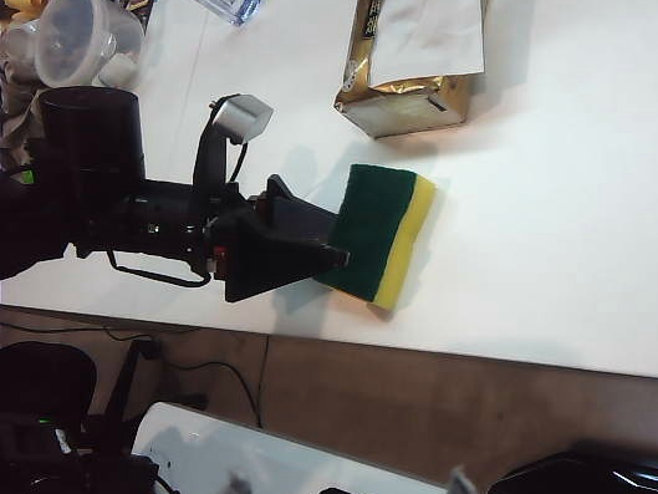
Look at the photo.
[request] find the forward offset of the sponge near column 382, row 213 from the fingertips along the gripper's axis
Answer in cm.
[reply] Looks like 32.3 cm.
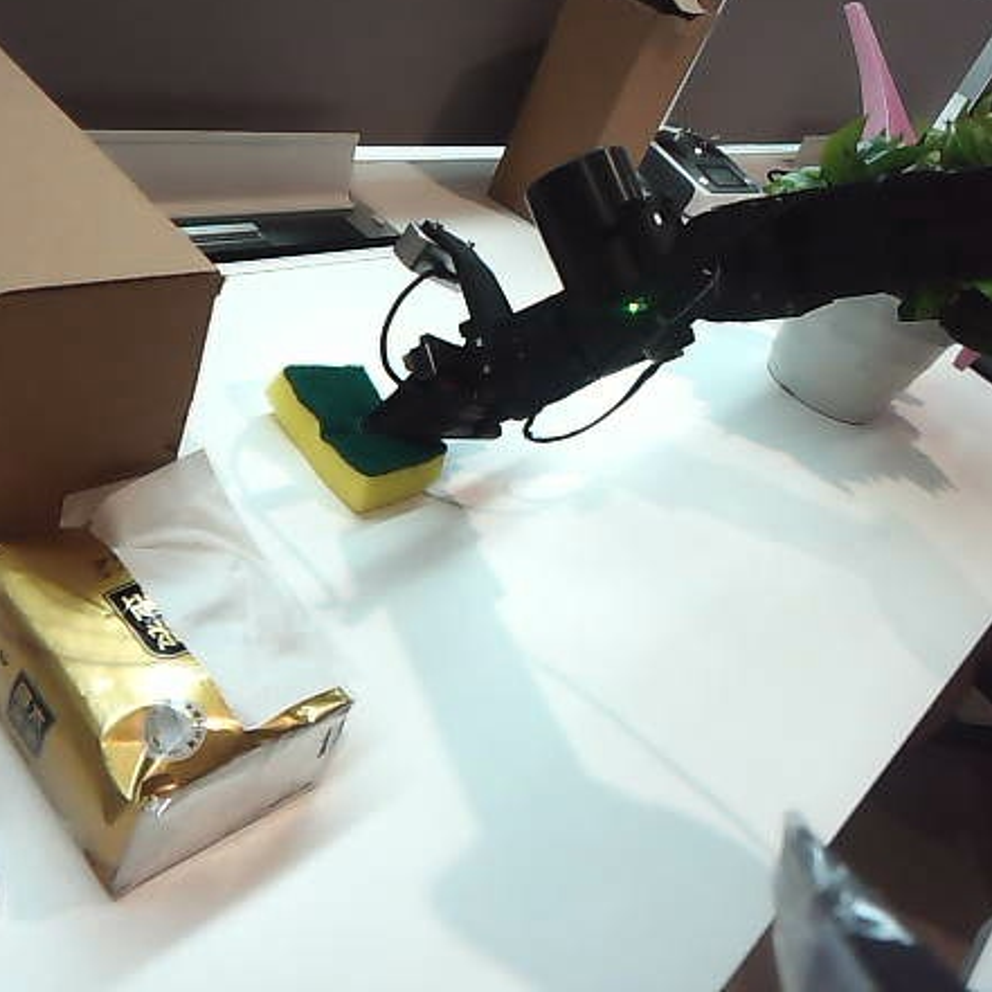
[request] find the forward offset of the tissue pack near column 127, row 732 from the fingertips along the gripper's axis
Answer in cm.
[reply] Looks like 20.8 cm.
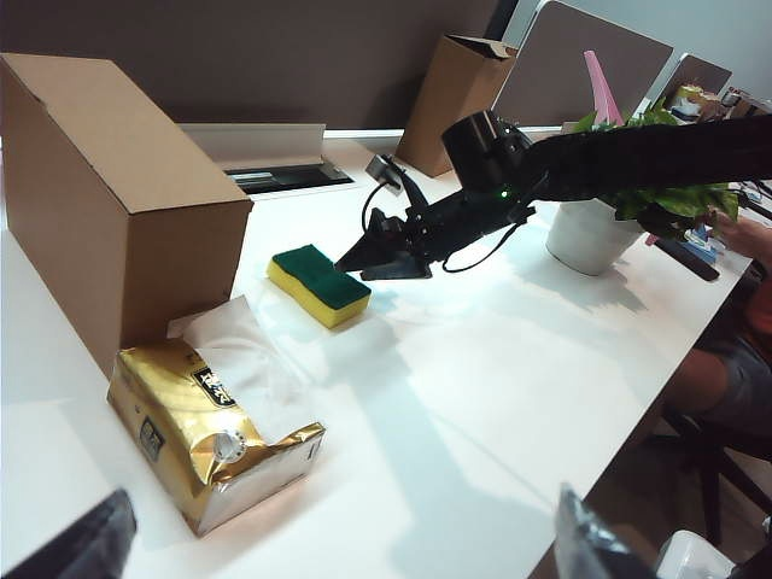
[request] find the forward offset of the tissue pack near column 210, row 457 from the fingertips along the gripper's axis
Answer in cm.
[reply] Looks like 19.9 cm.
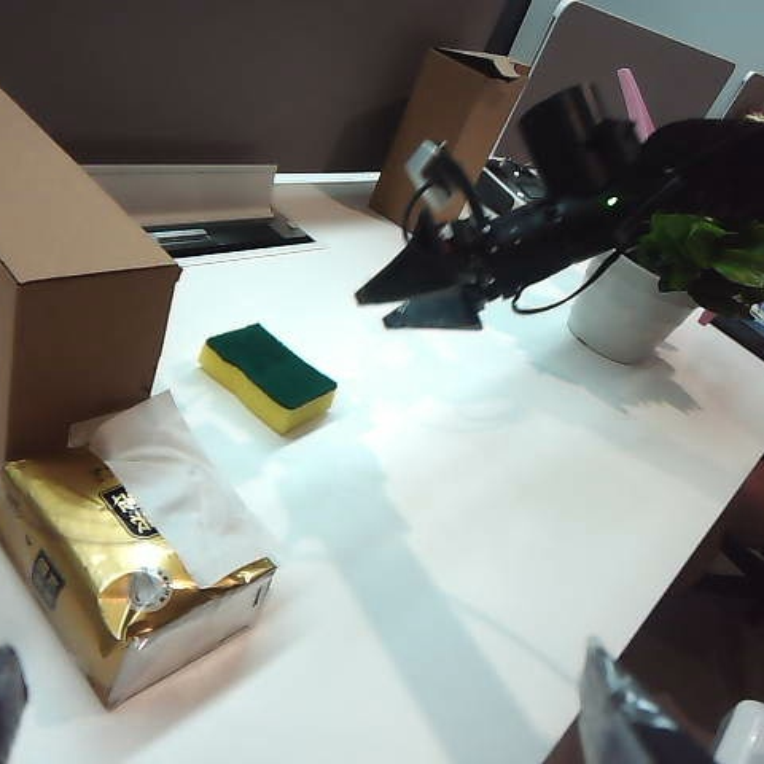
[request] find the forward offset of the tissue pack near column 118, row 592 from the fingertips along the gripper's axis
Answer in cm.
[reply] Looks like 20.4 cm.
